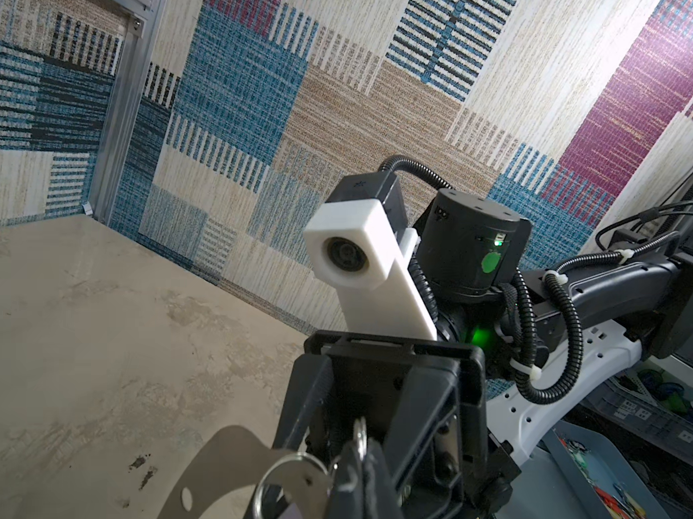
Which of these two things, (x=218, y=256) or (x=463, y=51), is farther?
(x=218, y=256)

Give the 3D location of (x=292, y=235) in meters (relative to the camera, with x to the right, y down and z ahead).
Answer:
(-0.108, -0.044, 0.683)

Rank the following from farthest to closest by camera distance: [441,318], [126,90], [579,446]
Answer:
1. [579,446]
2. [126,90]
3. [441,318]

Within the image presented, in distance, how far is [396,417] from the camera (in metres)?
0.136

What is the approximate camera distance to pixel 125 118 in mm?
668

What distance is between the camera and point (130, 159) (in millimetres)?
696

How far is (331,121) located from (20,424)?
21.84 inches

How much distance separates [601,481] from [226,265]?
897 mm

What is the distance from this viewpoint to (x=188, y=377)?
46.3 centimetres

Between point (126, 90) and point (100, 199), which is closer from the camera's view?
point (126, 90)

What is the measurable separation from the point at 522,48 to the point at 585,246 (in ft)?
1.134

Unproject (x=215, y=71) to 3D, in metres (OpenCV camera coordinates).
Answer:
(-0.236, -0.320, 0.631)

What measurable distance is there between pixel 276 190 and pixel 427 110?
31.2 centimetres

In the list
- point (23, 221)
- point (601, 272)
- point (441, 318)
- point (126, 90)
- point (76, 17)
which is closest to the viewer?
point (441, 318)

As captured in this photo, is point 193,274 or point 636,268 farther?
point 193,274

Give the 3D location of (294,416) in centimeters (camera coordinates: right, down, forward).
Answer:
(-2.3, 6.5, 14.8)

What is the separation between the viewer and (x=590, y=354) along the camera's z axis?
0.383 metres

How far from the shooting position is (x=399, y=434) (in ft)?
0.424

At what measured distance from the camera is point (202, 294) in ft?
2.090

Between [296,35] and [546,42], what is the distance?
414 millimetres

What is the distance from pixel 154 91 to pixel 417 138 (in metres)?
0.499

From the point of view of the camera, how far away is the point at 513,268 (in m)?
0.242

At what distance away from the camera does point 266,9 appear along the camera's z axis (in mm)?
589
